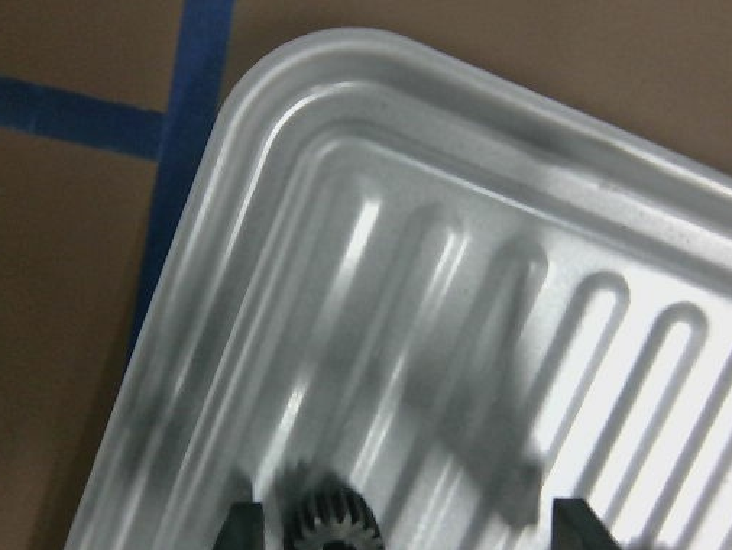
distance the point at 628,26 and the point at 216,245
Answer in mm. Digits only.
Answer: 97
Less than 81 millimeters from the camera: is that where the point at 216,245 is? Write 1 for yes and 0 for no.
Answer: 0
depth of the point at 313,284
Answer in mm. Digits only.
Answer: 144
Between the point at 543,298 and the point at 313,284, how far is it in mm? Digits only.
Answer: 51
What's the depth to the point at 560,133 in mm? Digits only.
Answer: 138
